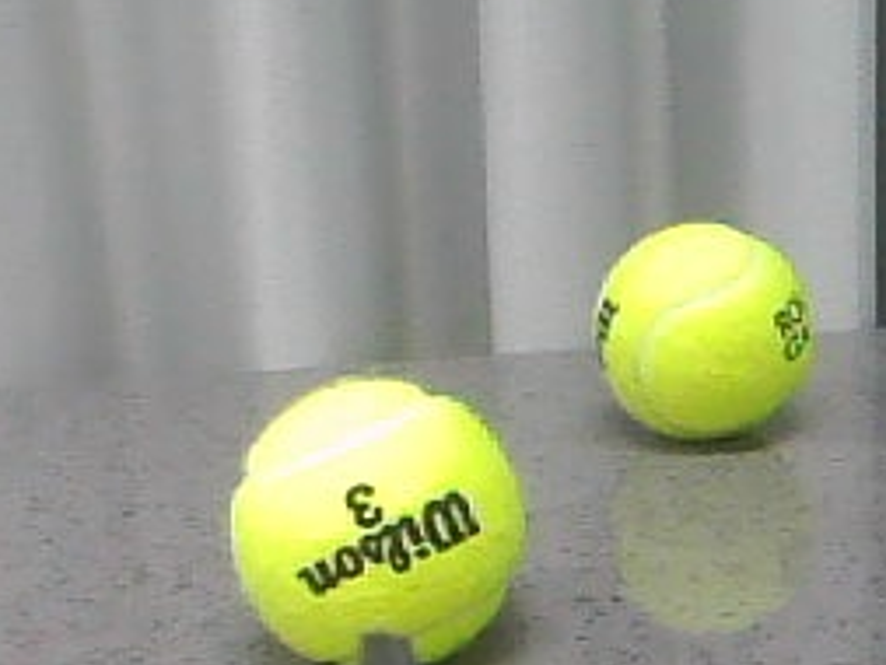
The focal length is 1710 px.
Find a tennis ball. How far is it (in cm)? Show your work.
Pixel: (376, 519)
Edges: (229, 521), (527, 521)
Span in the image = 527 − 229 = 298 px
Actual span ≈ 6.8 cm
Depth = focal length × actual span / span in the image = 1710 × 6.8 / 298 = 39.0 cm
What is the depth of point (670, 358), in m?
0.519
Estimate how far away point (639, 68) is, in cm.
66.2
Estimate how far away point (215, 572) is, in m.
0.476
